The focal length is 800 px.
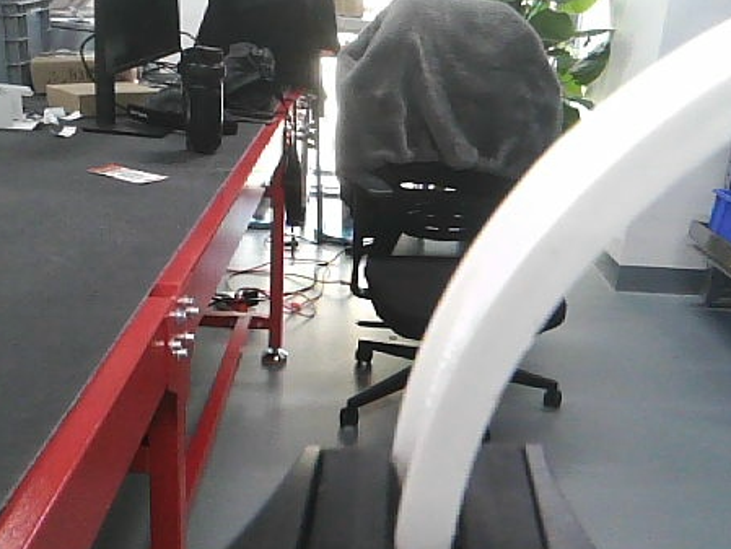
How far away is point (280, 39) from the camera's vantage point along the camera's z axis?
2.412 metres

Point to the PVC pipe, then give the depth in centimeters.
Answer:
(588,166), 8.4 centimeters

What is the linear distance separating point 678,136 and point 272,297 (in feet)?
7.478

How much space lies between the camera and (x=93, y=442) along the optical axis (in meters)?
0.689

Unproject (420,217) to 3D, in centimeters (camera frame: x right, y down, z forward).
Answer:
(15.6, -15.9, 222.9)

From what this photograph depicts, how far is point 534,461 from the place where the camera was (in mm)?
101

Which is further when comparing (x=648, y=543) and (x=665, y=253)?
(x=665, y=253)

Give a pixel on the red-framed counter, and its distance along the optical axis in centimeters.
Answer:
(51,292), 95.2 centimeters

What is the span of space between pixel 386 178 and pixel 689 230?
1397mm

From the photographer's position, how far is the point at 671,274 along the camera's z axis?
3035 mm

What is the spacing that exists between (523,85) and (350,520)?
7.158ft

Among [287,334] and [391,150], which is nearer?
[391,150]

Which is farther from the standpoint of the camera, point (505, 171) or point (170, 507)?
point (505, 171)

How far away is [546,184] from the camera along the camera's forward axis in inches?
3.54

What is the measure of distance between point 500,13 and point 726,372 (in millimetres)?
1320

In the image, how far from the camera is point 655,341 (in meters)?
2.687

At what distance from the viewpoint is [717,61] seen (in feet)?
0.264

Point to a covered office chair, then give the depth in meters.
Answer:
(451, 96), 2.157 meters

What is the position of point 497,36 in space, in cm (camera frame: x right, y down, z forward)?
(35.7, -64.2, 215.4)

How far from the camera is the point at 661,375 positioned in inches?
97.19
